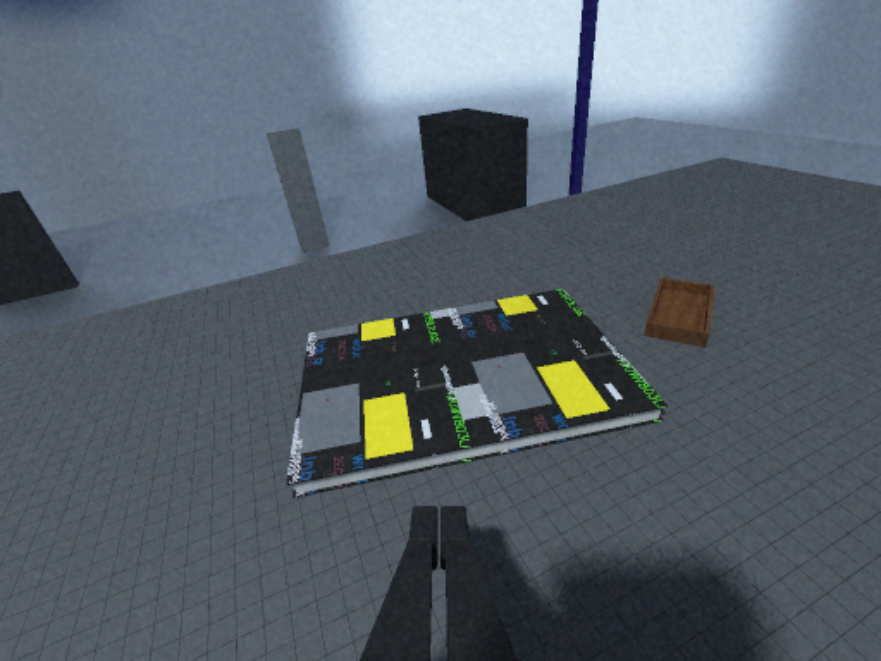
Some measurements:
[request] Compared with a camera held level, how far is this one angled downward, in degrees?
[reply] 34
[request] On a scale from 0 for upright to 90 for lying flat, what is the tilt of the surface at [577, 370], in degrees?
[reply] 90
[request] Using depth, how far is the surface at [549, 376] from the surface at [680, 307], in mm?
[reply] 130
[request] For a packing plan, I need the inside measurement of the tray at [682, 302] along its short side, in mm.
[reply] 31
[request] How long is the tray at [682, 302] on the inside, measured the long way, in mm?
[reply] 61
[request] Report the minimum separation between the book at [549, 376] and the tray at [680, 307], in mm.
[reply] 32
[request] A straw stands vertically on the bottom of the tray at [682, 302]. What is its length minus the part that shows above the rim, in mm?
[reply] 8
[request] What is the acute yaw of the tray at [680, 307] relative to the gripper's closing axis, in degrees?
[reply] 60
